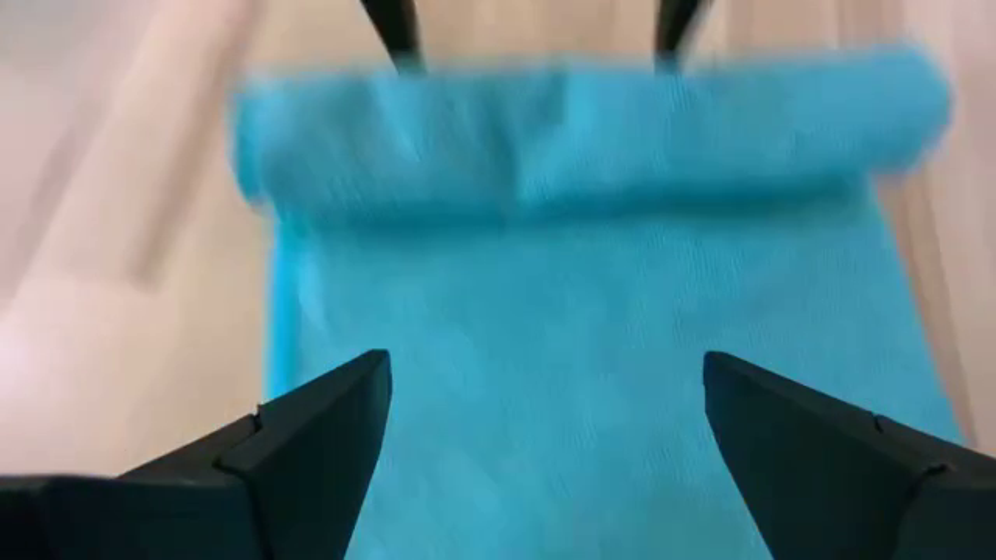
Starting from the current fingertip position, how should the arm move in the gripper frame to reach the turquoise towel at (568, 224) (mm)?
Answer: right 11 millimeters, up 18 millimeters, forward 63 millimeters
